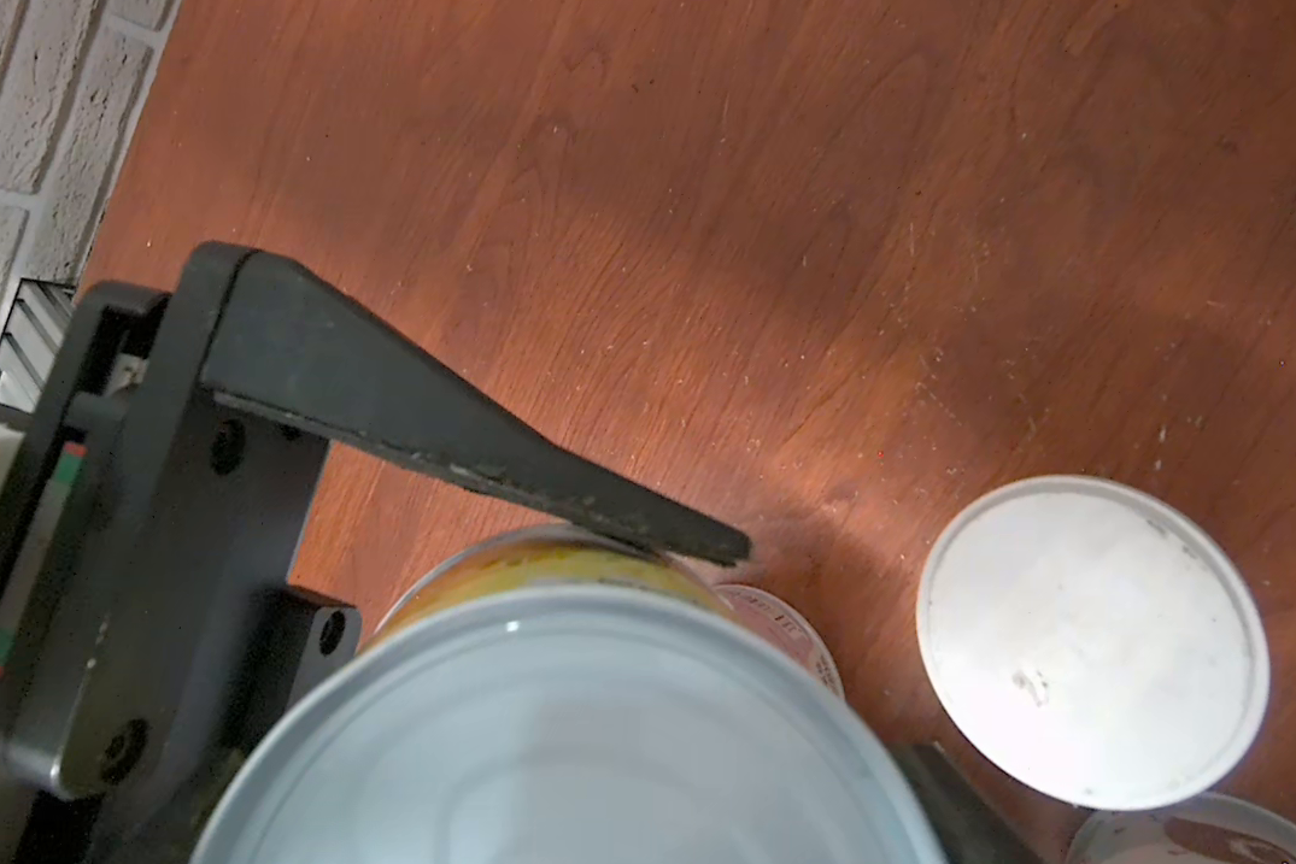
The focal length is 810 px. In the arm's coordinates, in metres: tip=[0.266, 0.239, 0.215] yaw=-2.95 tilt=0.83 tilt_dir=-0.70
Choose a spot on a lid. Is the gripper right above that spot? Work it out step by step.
Lid: pixel (557, 816)
Going straight down, the gripper lands at: (556, 794)
Error right in the image ≈ 0.011 m
Error up in the image ≈ 0.005 m (measured parallel to the ground, though from here the point appears below the landing spot)
Image right, in the arm's axes = (cos(yaw), sin(yaw)) = (cos(-2.95), sin(-2.95)) = (-0.982, -0.190)
Image up, in the arm's axes = (-sin(yaw), cos(yaw)) = (0.190, -0.982)
Move = error right × image right + error up × image up = 0.011 × (-0.982, -0.190) + 0.005 × (0.190, -0.982) = (-0.010, -0.007) m
New position = tip + move = (0.266, 0.239) + (-0.010, -0.007) = (0.256, 0.232) m
Distance to move = √((-0.010)² + (-0.007)²) = 0.012 m
Lined up (within 0.02 m)? 0.012 < 0.02, so yes
